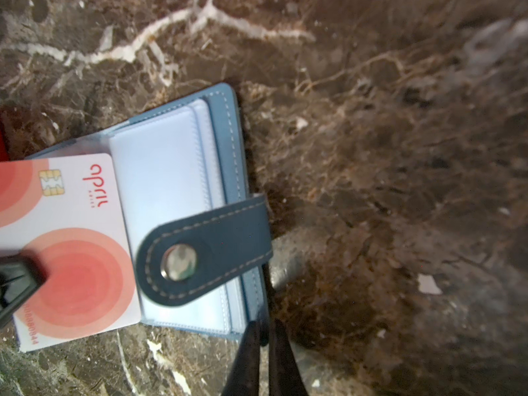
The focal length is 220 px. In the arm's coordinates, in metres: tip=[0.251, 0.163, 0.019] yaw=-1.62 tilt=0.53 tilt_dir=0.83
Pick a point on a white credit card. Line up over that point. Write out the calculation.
White credit card: pixel (85, 222)
Spot straight below the gripper: (267, 321)
Error right in the picture: about -0.091 m
Error up in the picture: about 0.040 m
Picture right, in the arm's axes = (cos(yaw), sin(yaw)) = (cos(-1.62), sin(-1.62)) = (-0.049, -0.999)
Picture up, in the arm's axes = (-sin(yaw), cos(yaw)) = (0.999, -0.049)
Move = error right * picture right + error up * picture up = -0.091 * (-0.049, -0.999) + 0.040 * (0.999, -0.049) = (0.044, 0.089) m
New position = tip + move = (0.251, 0.163) + (0.044, 0.089) = (0.295, 0.252) m
Length of the move = sqrt(0.044^2 + 0.089^2) = 0.099 m
Lined up to begin with (within 0.02 m)? 0.099 >= 0.02, so no
